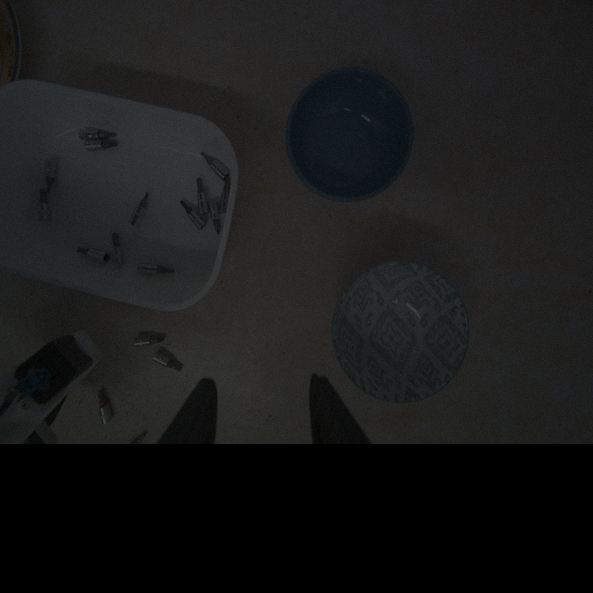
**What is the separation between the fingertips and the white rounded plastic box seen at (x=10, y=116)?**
0.318 meters away.

